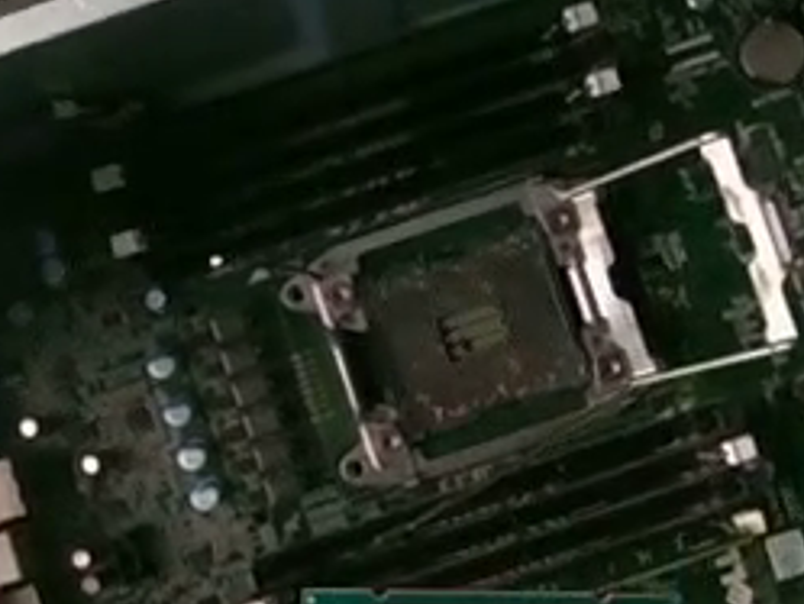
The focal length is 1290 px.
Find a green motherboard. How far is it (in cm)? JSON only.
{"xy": [282, 343], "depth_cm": 39.0}
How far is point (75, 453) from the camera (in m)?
0.388
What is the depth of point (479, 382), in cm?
38.7
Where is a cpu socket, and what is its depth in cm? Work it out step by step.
Pixel: (476, 314)
Edges: (339, 376), (780, 229)
Apparent size = sqrt((780 - 339)^2 + (376 - 229)^2) = 465 px
Actual size: about 13.5 cm
Depth = focal length * actual size / apparent size = 1290 * 13.5 / 465 = 37.5 cm
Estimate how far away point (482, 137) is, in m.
0.391
